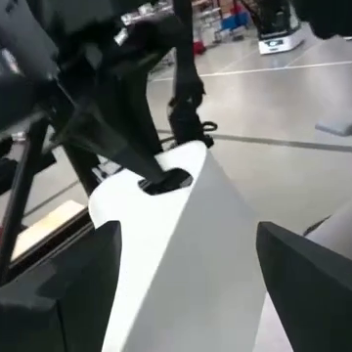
[request] Gripper needs to face the basket at <178, 235>. What's the shift across and up/down? A rough figure will do. Don't use digits.
[reply] left zero centimetres, then down two centimetres
[request] If we only count the gripper's forward direction, how far is the basket at <178, 235> from the fingertips? A rough figure will do. Don't use digits.
[reply] four centimetres
